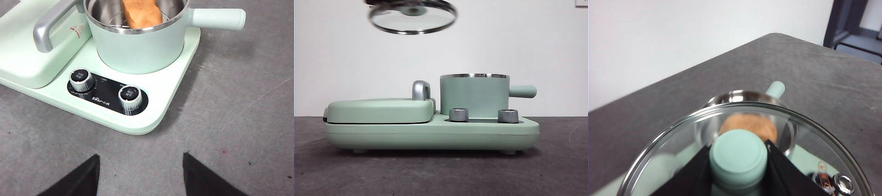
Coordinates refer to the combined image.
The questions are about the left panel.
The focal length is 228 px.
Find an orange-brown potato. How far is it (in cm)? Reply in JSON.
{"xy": [141, 7], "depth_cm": 33.0}
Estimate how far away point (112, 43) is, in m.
0.323
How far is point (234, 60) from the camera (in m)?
0.444
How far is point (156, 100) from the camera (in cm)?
33.7
